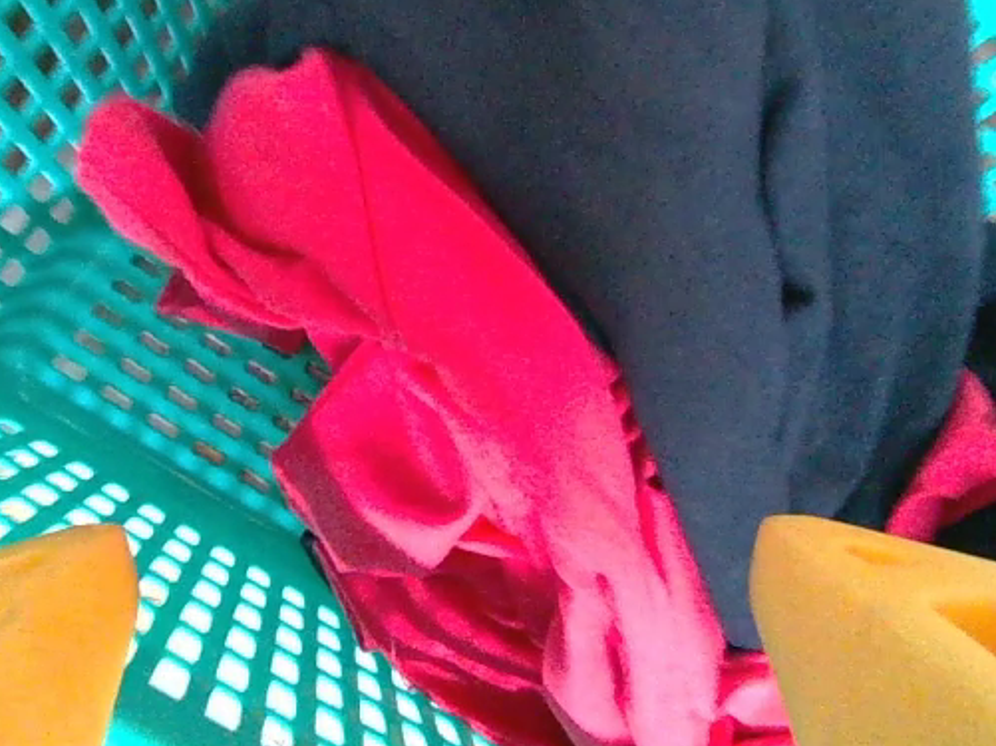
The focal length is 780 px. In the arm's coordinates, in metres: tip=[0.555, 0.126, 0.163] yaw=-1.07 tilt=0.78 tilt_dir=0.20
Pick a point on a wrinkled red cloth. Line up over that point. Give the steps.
Wrinkled red cloth: pixel (470, 470)
Where the gripper would land: (338, 531)
Error right in the image ≈ 0.020 m
Error up in the image ≈ 0.012 m
Image right, in the arm's axes = (cos(yaw), sin(yaw)) = (cos(-1.07), sin(-1.07)) = (0.480, -0.877)
Image up, in the arm's axes = (-sin(yaw), cos(yaw)) = (0.877, 0.480)
Move = error right * image right + error up * image up = 0.020 * (0.480, -0.877) + 0.012 * (0.877, 0.480) = (0.020, -0.012) m
Goal = tip + move = (0.555, 0.126) + (0.020, -0.012) = (0.575, 0.114) m
Length of the move = sqrt(0.020^2 + (-0.012)^2) = 0.023 m
Lined up already (within 0.02 m)? 0.023 >= 0.02, so no
